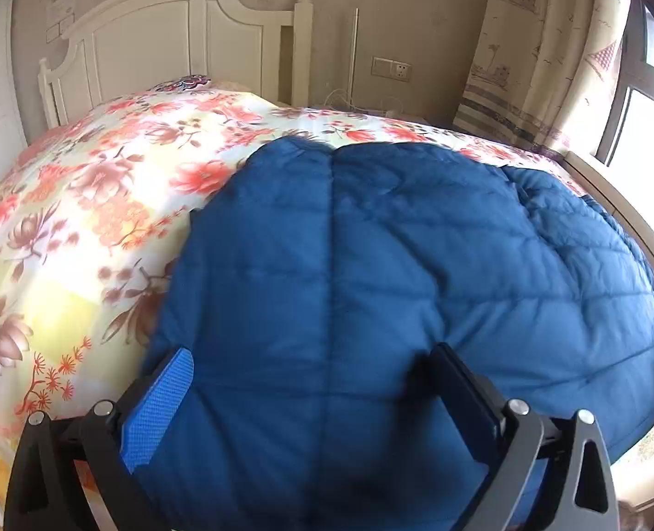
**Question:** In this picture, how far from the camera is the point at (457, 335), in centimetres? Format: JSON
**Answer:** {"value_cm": 11.5}

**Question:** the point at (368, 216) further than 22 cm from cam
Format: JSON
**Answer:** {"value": false}

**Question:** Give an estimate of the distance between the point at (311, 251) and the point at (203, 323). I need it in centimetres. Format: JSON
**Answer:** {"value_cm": 6.0}

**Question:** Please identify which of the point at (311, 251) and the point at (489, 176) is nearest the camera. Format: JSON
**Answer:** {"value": "point at (311, 251)"}

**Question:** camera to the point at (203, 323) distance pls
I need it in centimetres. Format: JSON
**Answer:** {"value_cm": 11.3}

